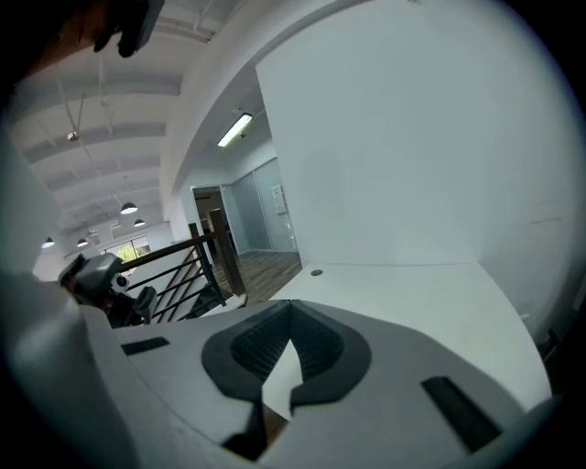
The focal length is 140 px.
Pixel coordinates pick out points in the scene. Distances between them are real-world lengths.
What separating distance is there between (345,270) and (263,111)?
2982 mm

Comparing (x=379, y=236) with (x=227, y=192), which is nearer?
(x=379, y=236)

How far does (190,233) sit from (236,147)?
9.004ft

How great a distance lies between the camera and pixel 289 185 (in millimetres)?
733

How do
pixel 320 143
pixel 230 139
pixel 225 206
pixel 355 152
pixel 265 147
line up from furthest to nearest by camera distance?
pixel 225 206
pixel 265 147
pixel 230 139
pixel 320 143
pixel 355 152

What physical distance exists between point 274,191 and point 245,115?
1.831m

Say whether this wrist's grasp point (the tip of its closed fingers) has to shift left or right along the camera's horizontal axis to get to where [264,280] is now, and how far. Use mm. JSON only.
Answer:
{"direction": "left", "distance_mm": 520}

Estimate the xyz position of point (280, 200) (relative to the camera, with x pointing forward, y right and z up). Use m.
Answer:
(3.390, -0.291, 0.817)

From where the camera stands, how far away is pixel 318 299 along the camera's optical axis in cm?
46.7

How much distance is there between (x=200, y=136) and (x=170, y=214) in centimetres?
516.4

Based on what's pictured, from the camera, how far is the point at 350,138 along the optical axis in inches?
19.00

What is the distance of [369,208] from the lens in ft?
1.724

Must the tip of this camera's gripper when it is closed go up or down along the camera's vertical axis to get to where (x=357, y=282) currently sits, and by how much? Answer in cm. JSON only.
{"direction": "down", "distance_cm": 14.2}

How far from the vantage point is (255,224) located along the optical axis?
4268mm

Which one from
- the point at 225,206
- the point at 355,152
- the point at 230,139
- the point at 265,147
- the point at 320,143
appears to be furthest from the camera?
the point at 225,206

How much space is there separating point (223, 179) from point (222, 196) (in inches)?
22.53

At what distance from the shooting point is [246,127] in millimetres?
2595

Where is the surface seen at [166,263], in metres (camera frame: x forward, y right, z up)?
(2.023, -2.360, -0.574)

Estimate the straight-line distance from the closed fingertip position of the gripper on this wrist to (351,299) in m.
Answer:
0.406

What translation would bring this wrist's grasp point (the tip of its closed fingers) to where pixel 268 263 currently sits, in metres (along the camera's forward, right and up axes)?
(3.193, -0.568, -0.696)

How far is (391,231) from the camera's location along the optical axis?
495mm

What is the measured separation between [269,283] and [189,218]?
2.998 meters

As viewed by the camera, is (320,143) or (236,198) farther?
(236,198)

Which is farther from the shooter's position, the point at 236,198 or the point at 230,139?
the point at 236,198

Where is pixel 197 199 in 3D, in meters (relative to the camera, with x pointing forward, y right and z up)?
(3.880, -3.060, 1.082)

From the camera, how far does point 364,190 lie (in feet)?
1.697

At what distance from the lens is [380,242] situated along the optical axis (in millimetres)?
533
